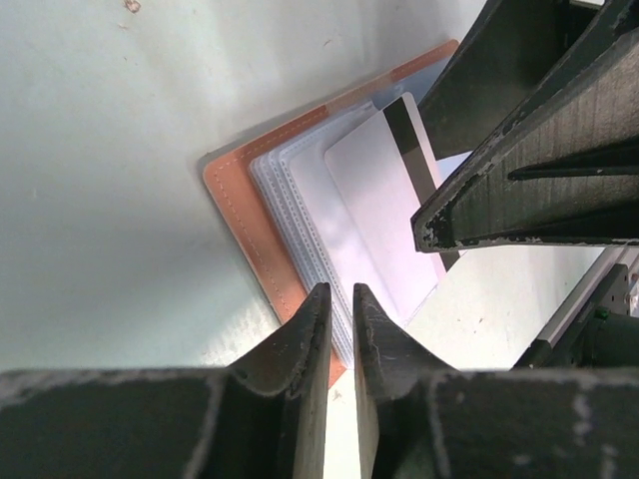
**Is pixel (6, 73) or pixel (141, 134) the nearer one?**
Looks like pixel (6, 73).

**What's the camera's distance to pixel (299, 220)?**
Around 6in.

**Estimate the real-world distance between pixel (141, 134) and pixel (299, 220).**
The distance is about 2in.

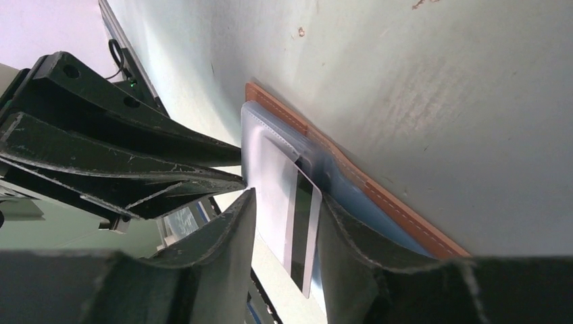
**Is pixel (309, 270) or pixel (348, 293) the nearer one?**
Looks like pixel (348, 293).

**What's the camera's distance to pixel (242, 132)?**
Around 7in.

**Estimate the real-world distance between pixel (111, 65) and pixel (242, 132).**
The distance is about 29in.

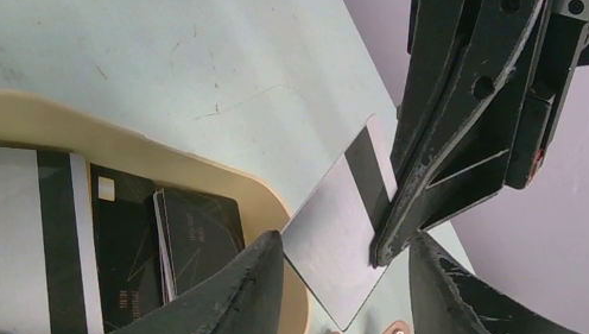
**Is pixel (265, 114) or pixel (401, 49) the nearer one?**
Looks like pixel (265, 114).

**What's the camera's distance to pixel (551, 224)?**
Around 27in.

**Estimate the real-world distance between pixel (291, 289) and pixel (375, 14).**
The distance is about 21in.

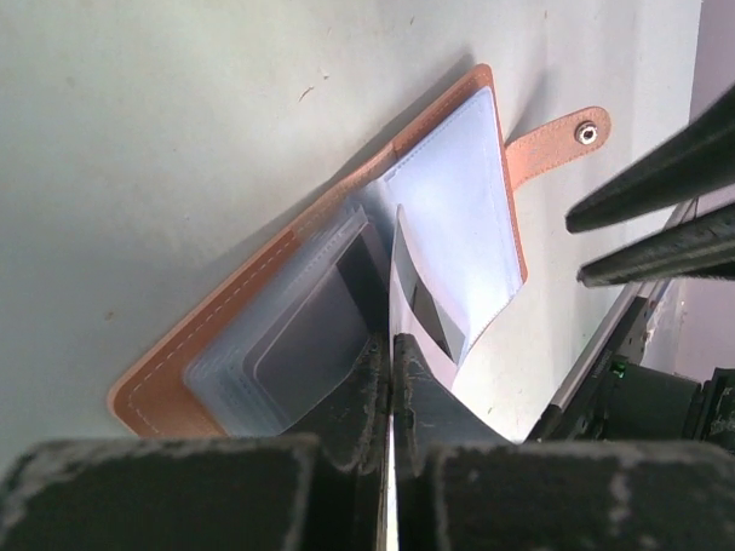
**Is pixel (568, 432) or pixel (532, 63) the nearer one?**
Looks like pixel (532, 63).

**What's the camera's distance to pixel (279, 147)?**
Around 5in.

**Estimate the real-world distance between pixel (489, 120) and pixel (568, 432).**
The distance is about 9in.

